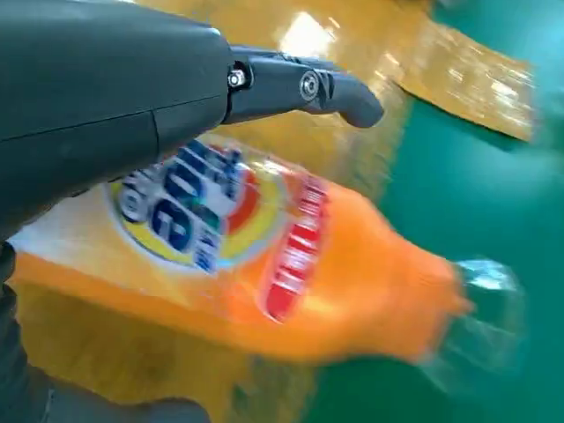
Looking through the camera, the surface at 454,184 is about 245 mm away.
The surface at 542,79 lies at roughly 330 mm from the camera.
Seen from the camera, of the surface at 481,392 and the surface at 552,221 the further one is the surface at 552,221.
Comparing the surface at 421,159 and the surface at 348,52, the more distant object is the surface at 348,52.
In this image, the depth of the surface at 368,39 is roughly 307 mm.
